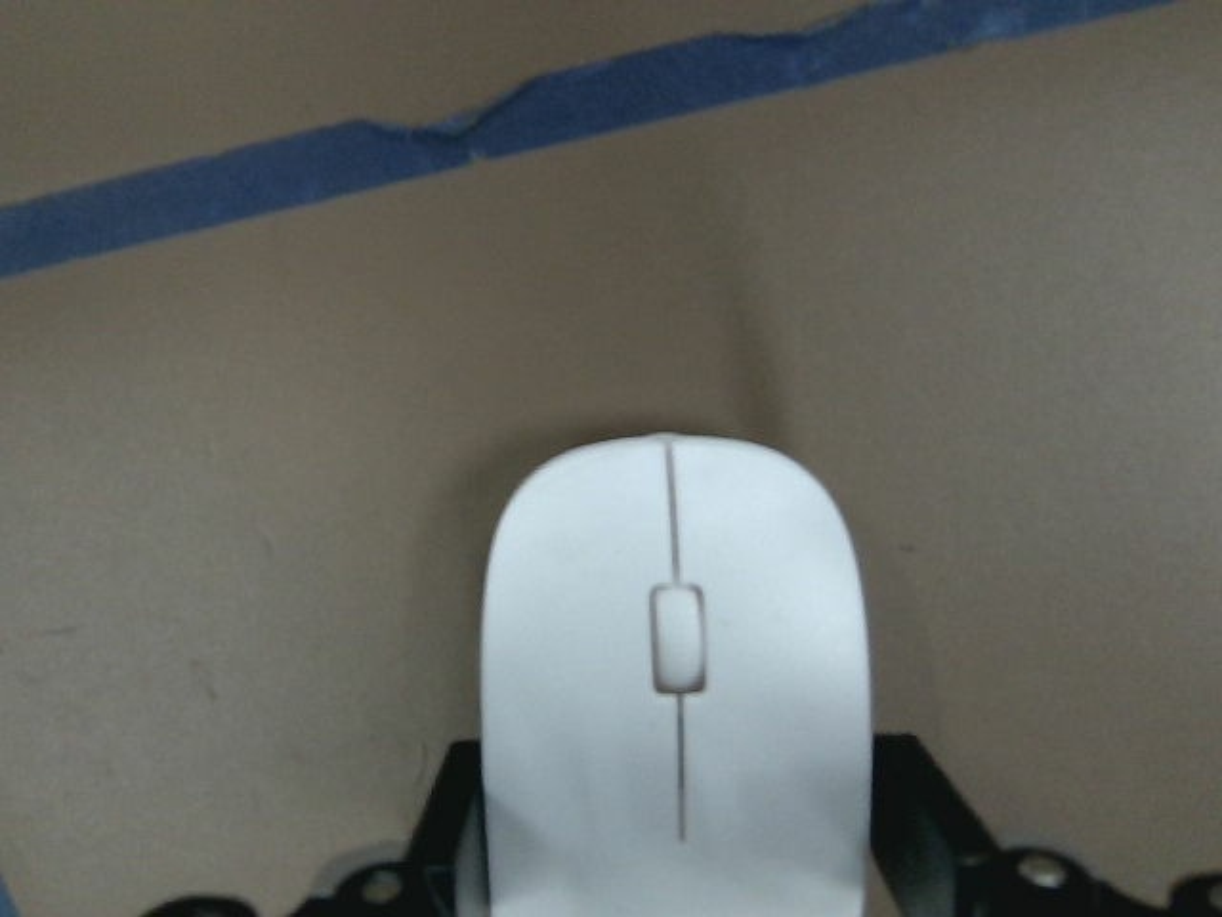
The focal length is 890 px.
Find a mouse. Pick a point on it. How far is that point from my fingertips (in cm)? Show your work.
Where the fingertips would meet: at (680, 780), depth ≈ 16.0 cm
Mouse: at (676, 734), depth ≈ 13.1 cm
Forward = object depth - fingertip depth = 13.1 - 16.0 = -2.9 cm
Right of the fingertips ≈ -0.3 cm
Down from the fingertips ≈ -1.7 cm
Total distance = √(forward² + right² + down²) = √((-2.9)² + (-0.3)² + (-1.7)²) = 3.4 cm
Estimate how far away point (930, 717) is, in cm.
15.6
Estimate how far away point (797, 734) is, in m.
0.131
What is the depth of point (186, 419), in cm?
13.7
